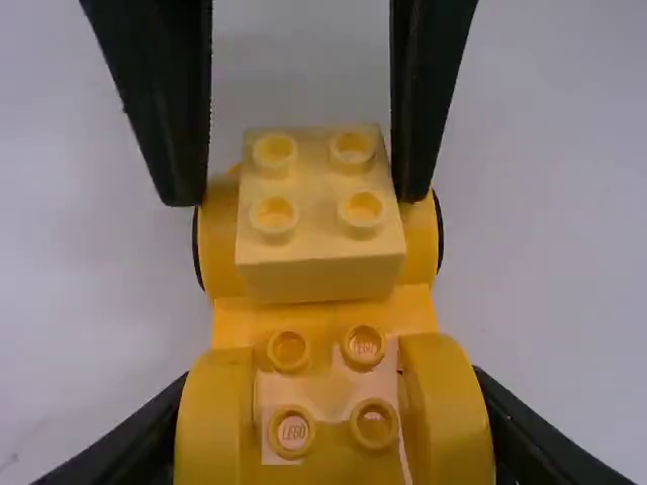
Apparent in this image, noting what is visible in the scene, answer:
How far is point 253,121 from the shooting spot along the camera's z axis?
14.9cm

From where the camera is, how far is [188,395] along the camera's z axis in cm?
7.1

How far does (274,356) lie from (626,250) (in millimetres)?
118

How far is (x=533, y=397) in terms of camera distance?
105 millimetres

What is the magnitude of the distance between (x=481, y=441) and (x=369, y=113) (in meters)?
0.12

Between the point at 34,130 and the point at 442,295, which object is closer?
the point at 442,295

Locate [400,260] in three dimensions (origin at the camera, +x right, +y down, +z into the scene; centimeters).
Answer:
(1.3, 0.3, 7.6)

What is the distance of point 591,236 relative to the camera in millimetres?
129

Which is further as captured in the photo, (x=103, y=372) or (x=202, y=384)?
(x=103, y=372)

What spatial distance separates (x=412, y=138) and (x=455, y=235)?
0.06 metres

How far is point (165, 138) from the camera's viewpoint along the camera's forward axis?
0.239 ft

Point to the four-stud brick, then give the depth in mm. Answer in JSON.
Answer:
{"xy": [318, 268], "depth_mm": 76}

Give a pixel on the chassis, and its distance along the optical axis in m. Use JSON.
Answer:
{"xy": [230, 321], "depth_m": 0.091}

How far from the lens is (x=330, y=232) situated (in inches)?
2.99

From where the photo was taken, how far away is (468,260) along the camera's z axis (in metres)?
0.12

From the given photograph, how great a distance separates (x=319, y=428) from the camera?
80 millimetres

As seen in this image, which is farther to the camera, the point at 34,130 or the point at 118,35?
the point at 34,130

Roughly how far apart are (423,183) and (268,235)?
33 millimetres

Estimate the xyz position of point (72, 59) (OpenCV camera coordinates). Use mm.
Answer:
(-109, -78, 163)
